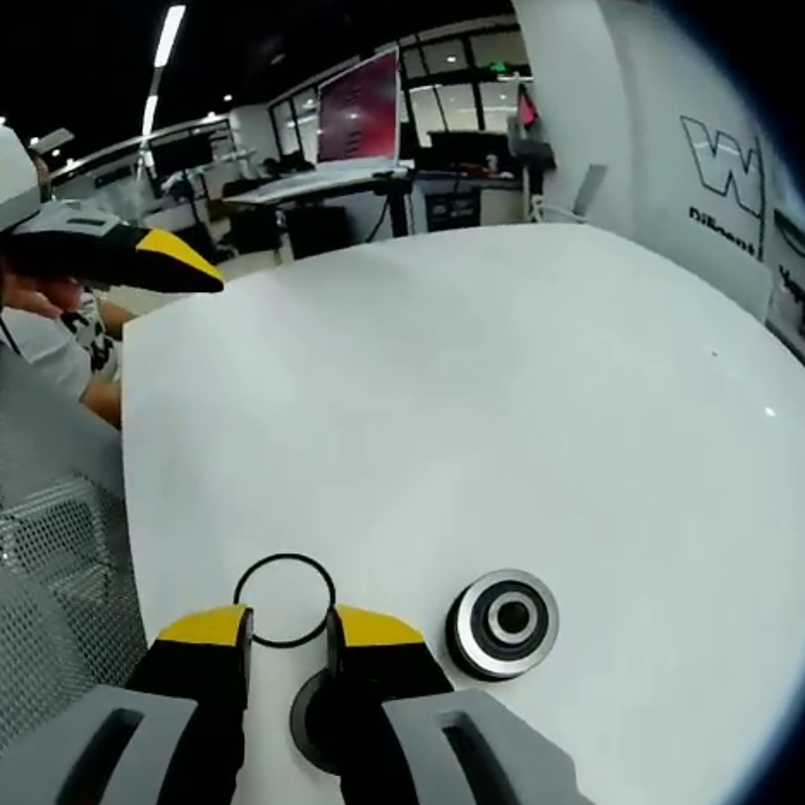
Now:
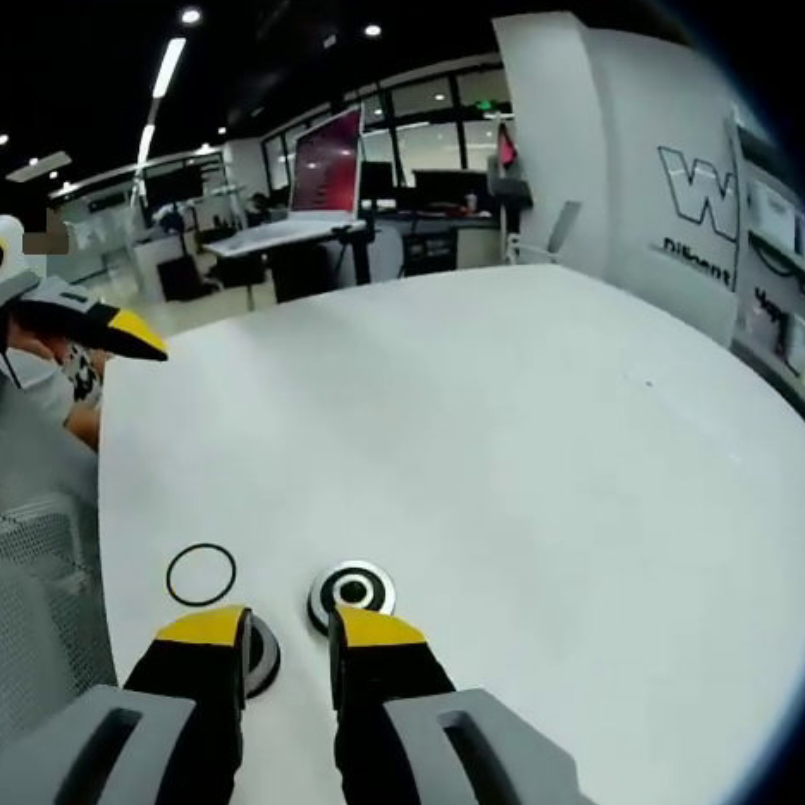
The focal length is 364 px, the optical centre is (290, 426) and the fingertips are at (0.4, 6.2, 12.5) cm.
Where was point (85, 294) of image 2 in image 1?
[101, 218]
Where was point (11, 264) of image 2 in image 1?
[1, 184]
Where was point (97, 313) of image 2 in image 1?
[118, 237]
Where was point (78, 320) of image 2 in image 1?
[92, 249]
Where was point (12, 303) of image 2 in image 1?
[4, 239]
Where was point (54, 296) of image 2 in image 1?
[59, 224]
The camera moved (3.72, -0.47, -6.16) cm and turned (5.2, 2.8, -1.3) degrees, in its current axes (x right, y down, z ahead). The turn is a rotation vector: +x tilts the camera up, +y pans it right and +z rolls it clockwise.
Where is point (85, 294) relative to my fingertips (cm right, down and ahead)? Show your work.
In image 1: (101, 218)
Lens distortion: too large to triangulate
Estimated depth ≈ 22.0 cm
Right of the camera ≈ -14.8 cm
Down from the camera ≈ -9.5 cm
From the fingertips = (right, down, depth) - fingertips = (-14.8, -9.5, 22.0) - (0.4, 6.2, 12.5) = (-15.2, -15.7, 9.5) cm
Between the fingers? no
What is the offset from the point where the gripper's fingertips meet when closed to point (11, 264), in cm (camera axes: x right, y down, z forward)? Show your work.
In image 1: (1, 184)
Lens distortion: too large to triangulate
Estimated depth ≈ 17.4 cm
Right of the camera ≈ -18.9 cm
Down from the camera ≈ -11.1 cm
From the fingertips = (right, down, depth) - fingertips = (-18.9, -11.1, 17.4) - (0.4, 6.2, 12.5) = (-19.3, -17.3, 4.9) cm
Between the fingers? no
